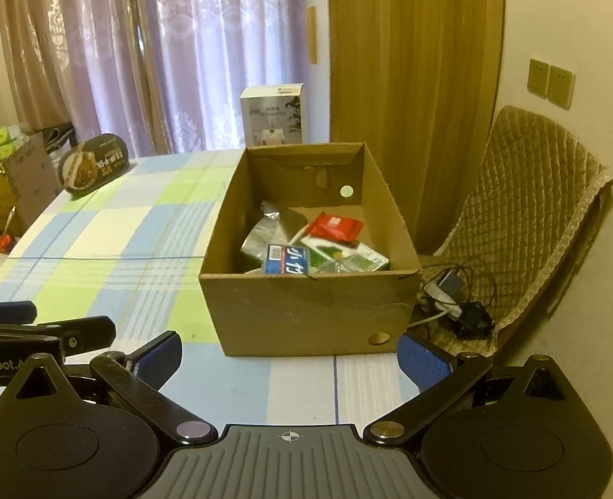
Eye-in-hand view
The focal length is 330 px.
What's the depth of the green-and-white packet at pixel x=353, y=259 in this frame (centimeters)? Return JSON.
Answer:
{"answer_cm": 42.0}
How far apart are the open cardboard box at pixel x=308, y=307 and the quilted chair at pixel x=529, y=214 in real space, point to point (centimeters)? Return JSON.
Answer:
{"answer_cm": 61.3}
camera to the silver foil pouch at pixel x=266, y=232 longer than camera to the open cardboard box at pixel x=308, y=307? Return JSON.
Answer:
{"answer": true}
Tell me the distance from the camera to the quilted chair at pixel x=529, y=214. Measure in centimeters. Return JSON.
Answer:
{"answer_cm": 63.1}
